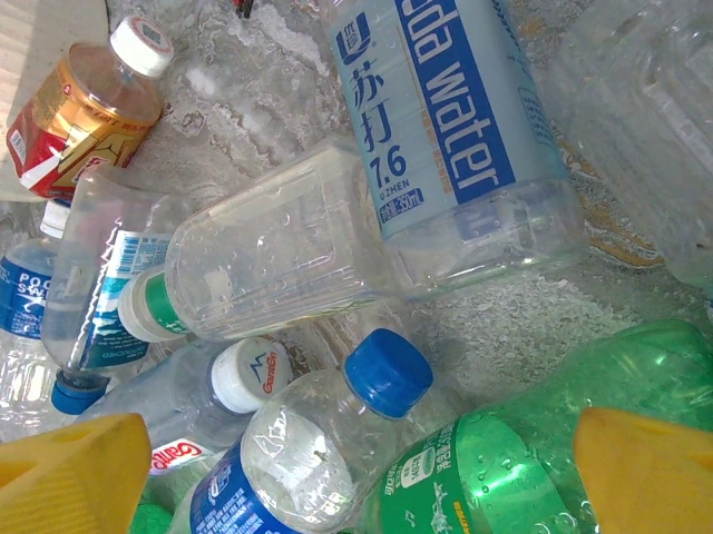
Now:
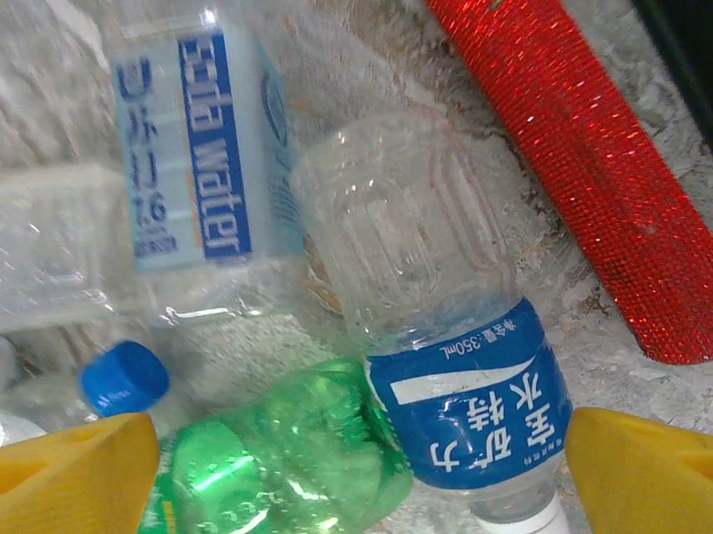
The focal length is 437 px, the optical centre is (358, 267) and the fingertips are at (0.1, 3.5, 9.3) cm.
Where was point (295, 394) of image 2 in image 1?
[596, 370]
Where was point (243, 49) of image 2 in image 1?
out of view
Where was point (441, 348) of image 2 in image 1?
out of view
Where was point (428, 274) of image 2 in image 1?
out of view
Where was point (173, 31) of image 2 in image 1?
out of view
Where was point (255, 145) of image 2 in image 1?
[495, 52]
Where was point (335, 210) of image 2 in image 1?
[638, 81]
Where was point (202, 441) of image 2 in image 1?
[481, 436]
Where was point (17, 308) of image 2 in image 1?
[282, 297]
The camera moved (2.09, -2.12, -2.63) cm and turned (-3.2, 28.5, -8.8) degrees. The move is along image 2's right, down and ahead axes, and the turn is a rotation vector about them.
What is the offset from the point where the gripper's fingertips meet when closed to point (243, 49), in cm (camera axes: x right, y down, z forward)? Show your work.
Match in image 1: out of view, so can't triangulate
Estimated depth ≈ 14.6 cm
Right of the camera = (x - centre x) * depth / focal length = (243 - 358) * 14.6 / 437 = -3.8 cm
Down from the camera = (y - centre y) * depth / focal length = (49 - 267) * 14.6 / 437 = -7.3 cm
Offset = (right, down, depth) - fingertips = (-3.8, -7.3, 14.6) - (0.1, 3.5, 9.3) = (-3.9, -10.8, 5.3) cm
Is that point where the fingertips would close? no
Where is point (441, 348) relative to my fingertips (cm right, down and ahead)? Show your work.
Match in image 1: out of view, so can't triangulate
Estimated depth ≈ 13.1 cm
Right of the camera = (x - centre x) * depth / focal length = (441 - 358) * 13.1 / 437 = 2.5 cm
Down from the camera = (y - centre y) * depth / focal length = (348 - 267) * 13.1 / 437 = 2.4 cm
Offset = (right, down, depth) - fingertips = (2.5, 2.4, 13.1) - (0.1, 3.5, 9.3) = (2.4, -1.1, 3.8) cm
Is that point where the fingertips would close? no
